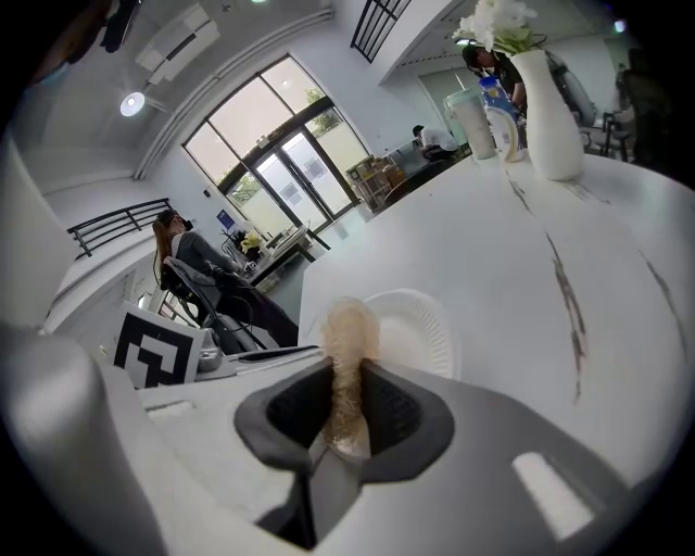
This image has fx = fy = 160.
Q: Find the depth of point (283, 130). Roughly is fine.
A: 10 feet
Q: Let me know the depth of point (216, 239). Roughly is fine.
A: 11 feet
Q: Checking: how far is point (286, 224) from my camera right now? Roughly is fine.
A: 13 feet
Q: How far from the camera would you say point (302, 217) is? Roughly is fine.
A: 13 feet
